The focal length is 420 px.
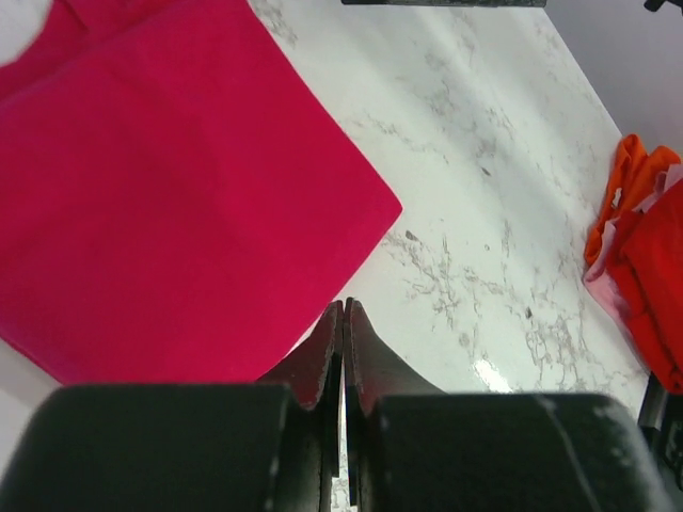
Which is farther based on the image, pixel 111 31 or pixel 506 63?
pixel 506 63

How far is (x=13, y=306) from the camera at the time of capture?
19.6cm

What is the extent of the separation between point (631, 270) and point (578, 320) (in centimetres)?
8.0

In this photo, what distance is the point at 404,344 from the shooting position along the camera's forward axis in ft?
1.129

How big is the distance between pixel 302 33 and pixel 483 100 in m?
0.212

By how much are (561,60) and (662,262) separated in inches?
11.25

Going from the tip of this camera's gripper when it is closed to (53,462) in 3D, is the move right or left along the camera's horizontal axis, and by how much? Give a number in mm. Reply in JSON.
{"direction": "left", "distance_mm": 20}

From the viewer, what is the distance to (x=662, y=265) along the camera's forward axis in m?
0.461

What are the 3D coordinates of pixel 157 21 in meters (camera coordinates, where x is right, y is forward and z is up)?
(-0.112, 0.243, 0.139)

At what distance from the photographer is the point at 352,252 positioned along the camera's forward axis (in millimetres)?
301

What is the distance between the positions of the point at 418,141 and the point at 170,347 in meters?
0.277

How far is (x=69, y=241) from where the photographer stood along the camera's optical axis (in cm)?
21.2

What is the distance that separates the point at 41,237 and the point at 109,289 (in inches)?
1.58

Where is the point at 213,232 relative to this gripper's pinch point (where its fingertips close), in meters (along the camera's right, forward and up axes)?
(-0.078, 0.099, 0.034)

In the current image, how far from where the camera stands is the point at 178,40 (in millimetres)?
246

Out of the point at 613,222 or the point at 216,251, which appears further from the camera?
the point at 613,222

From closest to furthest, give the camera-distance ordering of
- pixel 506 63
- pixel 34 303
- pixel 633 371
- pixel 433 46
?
pixel 34 303 → pixel 433 46 → pixel 506 63 → pixel 633 371

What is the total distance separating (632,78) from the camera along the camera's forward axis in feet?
1.968

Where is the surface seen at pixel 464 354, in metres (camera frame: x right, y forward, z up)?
(0.105, 0.376, -0.087)

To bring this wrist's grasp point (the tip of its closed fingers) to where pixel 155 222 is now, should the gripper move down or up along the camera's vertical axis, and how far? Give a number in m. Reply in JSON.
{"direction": "up", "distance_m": 0.038}

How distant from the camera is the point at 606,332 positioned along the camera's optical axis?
1.625 feet

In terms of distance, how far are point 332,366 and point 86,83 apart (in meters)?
0.231

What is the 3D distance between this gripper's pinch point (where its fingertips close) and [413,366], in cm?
21.6

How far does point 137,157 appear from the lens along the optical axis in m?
0.234

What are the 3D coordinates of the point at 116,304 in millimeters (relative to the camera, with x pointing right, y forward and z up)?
(-123, 221, -25)

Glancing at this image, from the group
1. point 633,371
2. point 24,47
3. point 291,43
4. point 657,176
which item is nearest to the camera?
point 24,47

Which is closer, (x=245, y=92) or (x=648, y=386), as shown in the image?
(x=245, y=92)
